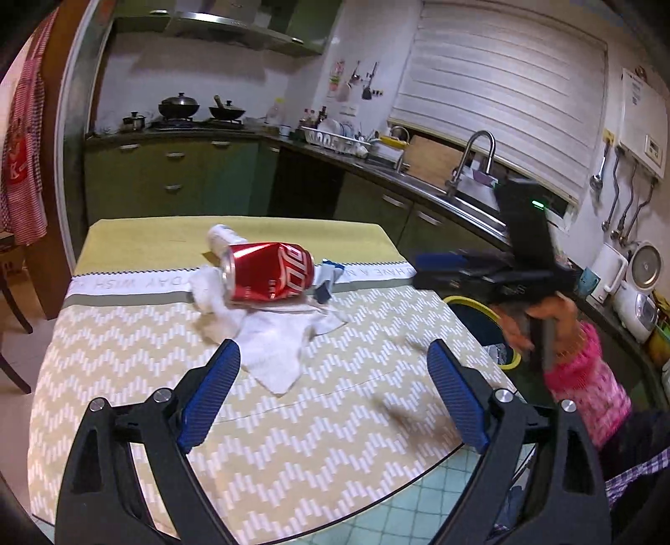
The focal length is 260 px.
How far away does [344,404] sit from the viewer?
0.757ft

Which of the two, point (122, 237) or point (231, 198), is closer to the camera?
point (122, 237)

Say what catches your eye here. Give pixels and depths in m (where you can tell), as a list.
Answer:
- table (126, 377): 0.172 m
- crumpled wrapper (329, 281)
- bin (480, 324): 0.576 m
- can (268, 273): 0.302 m
- spread tissue (272, 340): 0.275 m
- small bottle (222, 239): 0.349 m

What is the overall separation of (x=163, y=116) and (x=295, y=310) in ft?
6.432

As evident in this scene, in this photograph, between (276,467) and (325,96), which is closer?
(276,467)

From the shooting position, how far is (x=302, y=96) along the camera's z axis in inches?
74.03

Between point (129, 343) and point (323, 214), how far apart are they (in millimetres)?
1252

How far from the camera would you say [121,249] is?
30.8 cm

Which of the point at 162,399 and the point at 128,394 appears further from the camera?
the point at 128,394

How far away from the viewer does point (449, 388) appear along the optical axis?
3.53 inches

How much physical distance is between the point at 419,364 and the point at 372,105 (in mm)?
1873

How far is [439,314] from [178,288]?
1.327ft

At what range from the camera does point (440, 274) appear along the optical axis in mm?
217

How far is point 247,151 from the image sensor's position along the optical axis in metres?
1.613

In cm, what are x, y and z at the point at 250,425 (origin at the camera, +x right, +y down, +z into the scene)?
(-7.1, 12.9, 18.7)

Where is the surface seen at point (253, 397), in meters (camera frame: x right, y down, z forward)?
(-0.074, 0.113, 0.211)

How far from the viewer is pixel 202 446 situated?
15.4 centimetres

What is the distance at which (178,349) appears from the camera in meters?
0.223
